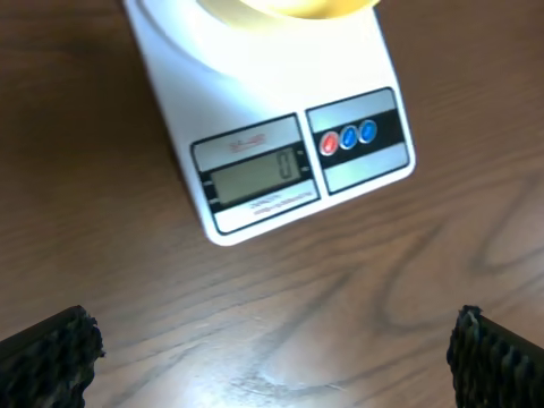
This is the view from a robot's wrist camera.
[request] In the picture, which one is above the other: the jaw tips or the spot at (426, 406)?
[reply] the jaw tips
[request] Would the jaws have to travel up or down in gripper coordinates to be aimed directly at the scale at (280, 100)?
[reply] up
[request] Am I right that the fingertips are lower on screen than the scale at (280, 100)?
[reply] yes
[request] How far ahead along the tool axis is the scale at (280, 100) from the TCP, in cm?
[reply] 15.2
